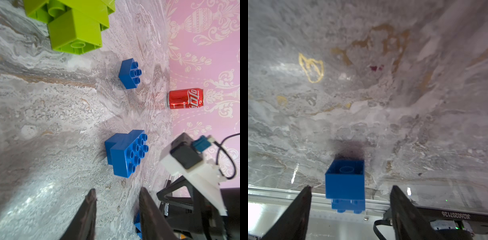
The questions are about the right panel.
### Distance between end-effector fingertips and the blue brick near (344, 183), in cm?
My estimate: 1.2 cm.

